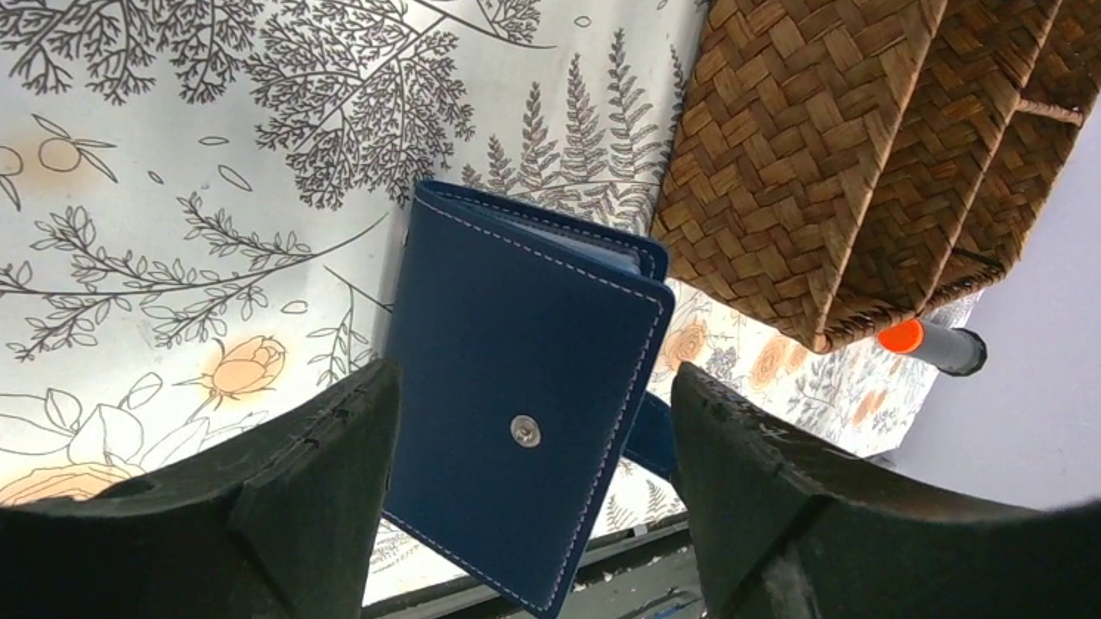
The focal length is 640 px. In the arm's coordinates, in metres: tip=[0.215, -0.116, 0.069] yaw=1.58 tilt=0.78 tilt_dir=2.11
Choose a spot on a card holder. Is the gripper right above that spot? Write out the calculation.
Card holder: at (531, 318)
Spot straight below the gripper: (454, 317)
Offset right in the picture ≈ 0.011 m
Offset up in the picture ≈ 0.005 m
Picture right, in the arm's axes = (cos(yaw), sin(yaw)) = (cos(1.58), sin(1.58)) = (-0.009, 1.000)
Picture up, in the arm's axes = (-sin(yaw), cos(yaw)) = (-1.000, -0.009)
Move = offset right × picture right + offset up × picture up = 0.011 × (-0.009, 1.000) + 0.005 × (-1.000, -0.009) = (-0.005, 0.011) m
New position = tip + move = (0.215, -0.116) + (-0.005, 0.011) = (0.210, -0.105) m
Distance to move = √((-0.005)² + 0.011²) = 0.012 m
Lined up (within 0.02 m)? 0.012 < 0.02, so yes
